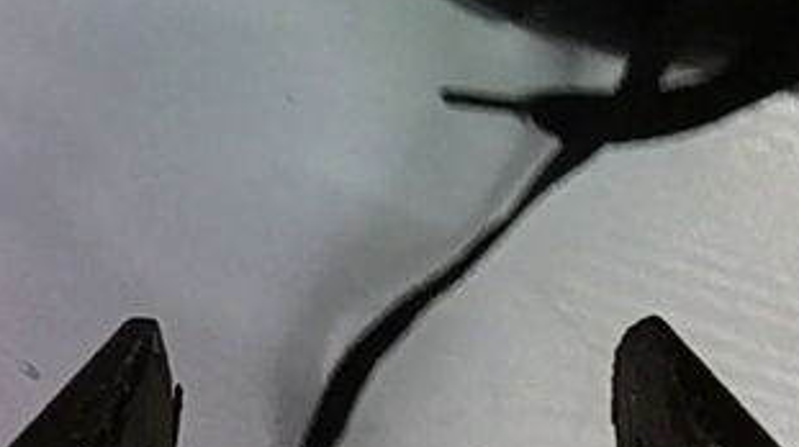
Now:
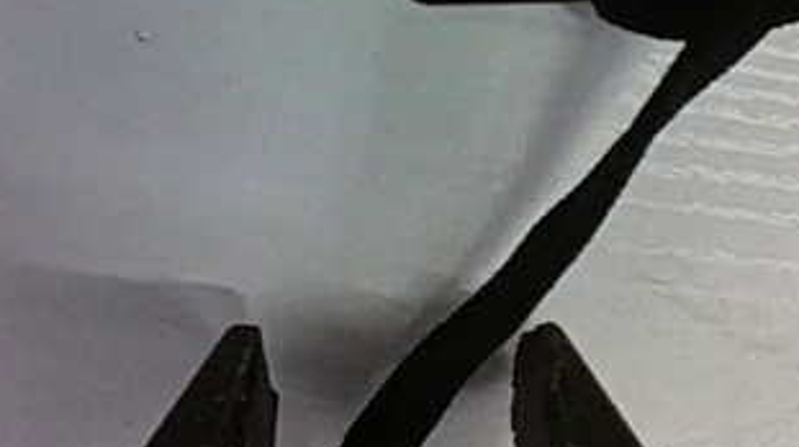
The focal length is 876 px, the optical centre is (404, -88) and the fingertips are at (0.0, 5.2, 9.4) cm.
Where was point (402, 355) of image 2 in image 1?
[396, 292]
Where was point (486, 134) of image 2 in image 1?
[463, 180]
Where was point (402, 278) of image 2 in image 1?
[400, 248]
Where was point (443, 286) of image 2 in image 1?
[421, 257]
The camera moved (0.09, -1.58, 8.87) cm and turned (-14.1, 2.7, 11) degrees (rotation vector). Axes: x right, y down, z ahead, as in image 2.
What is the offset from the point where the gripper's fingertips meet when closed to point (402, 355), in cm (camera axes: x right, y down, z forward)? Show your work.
Match in image 1: (396, 292)
Lens distortion: large, but it mostly cancels out here
Corrected for the turn = (396, 292) rotated by (14.1, -2.7, -11) degrees = (405, 56)
Parallax in y = 56 - 355 = -299 px
Pixels from centre = 56 - (-88) = 144 px
Depth = (focal length * move down - pixels from centre * move ahead) / parallax = (876 * (-1.58) - 144 * 8.87) / (-299) = (-1384.08 - 1277.28) / (-299) = -2661.36 / (-299) = 8.9 cm
Right of the camera ~ 0.0 cm
Down from the camera ~ 4.9 cm
Offset = (right, down, depth) - fingertips = (0.0, 4.9, 8.9) - (0.0, 5.2, 9.4) = (0.0, -0.3, -0.5) cm
Would closing now pinch that exact spot? yes
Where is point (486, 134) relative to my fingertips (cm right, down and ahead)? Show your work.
Match in image 1: (463, 180)
Lens distortion: small
Corrected for the turn = (463, 180) rotated by (14.1, -2.7, -11) degrees = (448, -54)
Parallax in y = -54 - 134 = -188 px
Pixels from centre = -54 - (-88) = 34 px
Depth = (focal length * move down - pixels from centre * move ahead) / parallax = (876 * (-1.58) - 34 * 8.87) / (-188) = (-1384.08 - 301.58) / (-188) = -1685.66 / (-188) = 9.0 cm
Right of the camera = (x - centre x) * depth / focal length = (486 - 404) * 9.0 / 876 = 0.8 cm
Down from the camera = (y - centre y) * depth / focal length = (134 - (-88)) * 9.0 / 876 = 2.3 cm
Offset = (right, down, depth) - fingertips = (0.8, 2.3, 9.0) - (0.0, 5.2, 9.4) = (0.8, -2.9, -0.4) cm
Would closing now pinch that exact spot? no
